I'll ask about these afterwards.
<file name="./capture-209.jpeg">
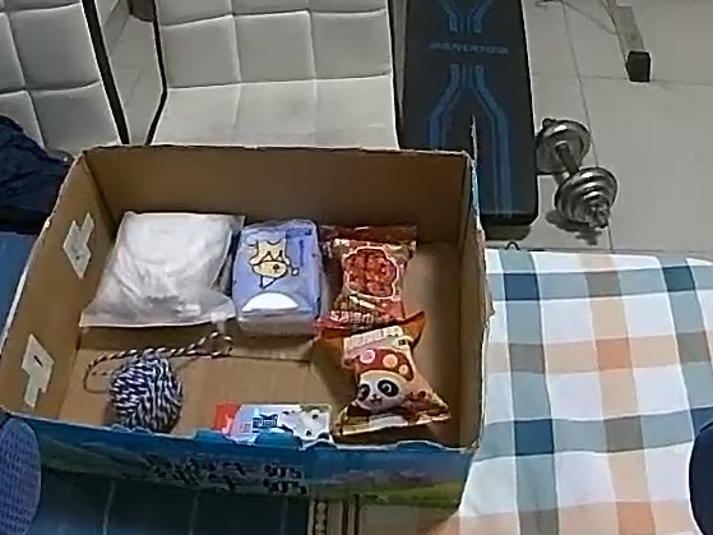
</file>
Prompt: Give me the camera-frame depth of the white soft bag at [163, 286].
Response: 59.5 centimeters

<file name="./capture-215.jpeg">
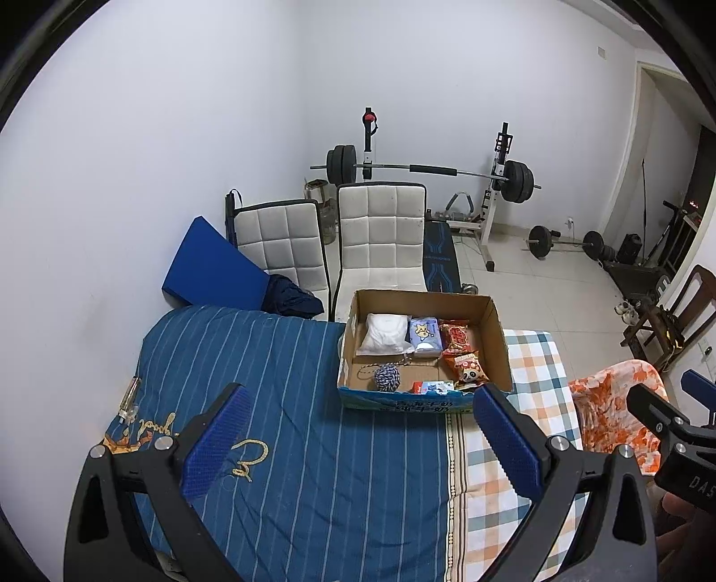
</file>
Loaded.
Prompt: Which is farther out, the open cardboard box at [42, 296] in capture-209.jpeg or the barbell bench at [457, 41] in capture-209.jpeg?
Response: the barbell bench

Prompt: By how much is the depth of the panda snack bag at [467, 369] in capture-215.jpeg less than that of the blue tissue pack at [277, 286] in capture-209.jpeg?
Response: 8.9 centimeters

